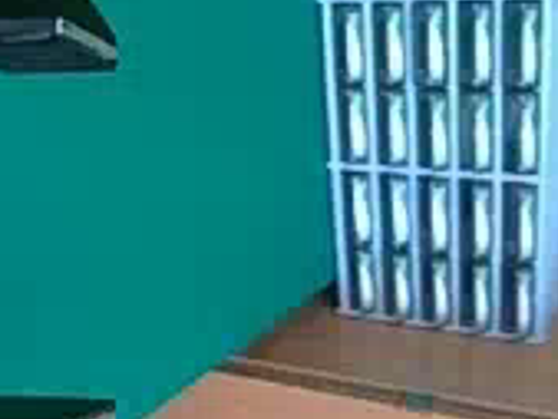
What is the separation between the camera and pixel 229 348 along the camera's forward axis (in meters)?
0.61

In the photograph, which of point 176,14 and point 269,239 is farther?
point 269,239

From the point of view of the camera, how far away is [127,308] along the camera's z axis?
0.52 meters

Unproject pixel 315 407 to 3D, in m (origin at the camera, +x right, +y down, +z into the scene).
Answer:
(0.034, 0.179, 0.644)

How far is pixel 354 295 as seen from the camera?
0.76m

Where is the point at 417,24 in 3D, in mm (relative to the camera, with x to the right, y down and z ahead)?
(126, -167, 638)

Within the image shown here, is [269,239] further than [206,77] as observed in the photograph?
Yes

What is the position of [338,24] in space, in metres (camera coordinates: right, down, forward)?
(0.058, -0.175, 0.684)

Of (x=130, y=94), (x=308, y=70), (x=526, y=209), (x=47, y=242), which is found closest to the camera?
(x=47, y=242)

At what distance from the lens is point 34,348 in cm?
45.5

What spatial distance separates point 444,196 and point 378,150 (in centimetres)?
7.9

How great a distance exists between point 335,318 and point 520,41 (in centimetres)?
34.3

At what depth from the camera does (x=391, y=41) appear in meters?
0.66

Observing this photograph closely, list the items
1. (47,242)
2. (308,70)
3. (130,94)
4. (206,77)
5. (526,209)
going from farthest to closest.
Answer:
(308,70)
(526,209)
(206,77)
(130,94)
(47,242)

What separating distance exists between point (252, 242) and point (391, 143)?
166 mm

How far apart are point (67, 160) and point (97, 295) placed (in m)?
0.09

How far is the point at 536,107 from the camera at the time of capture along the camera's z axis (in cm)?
59.5

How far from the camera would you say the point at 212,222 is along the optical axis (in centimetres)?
58.8

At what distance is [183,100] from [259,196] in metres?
0.12

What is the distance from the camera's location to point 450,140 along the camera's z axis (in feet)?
2.10

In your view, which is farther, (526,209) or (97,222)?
(526,209)

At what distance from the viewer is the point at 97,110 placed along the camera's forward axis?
485mm

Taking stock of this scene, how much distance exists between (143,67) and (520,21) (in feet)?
1.02
